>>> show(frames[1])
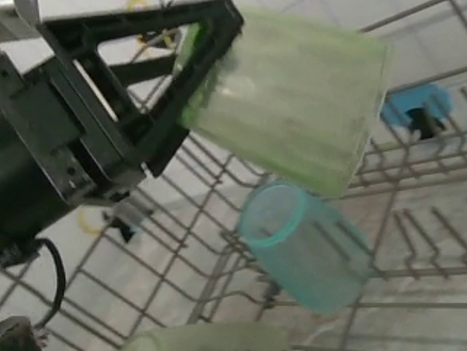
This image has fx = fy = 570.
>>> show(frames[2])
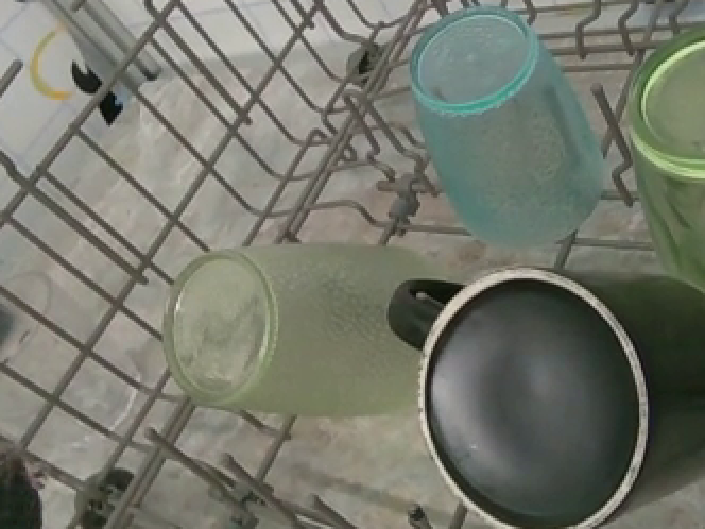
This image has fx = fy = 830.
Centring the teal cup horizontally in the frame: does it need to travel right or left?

left

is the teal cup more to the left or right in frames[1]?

right

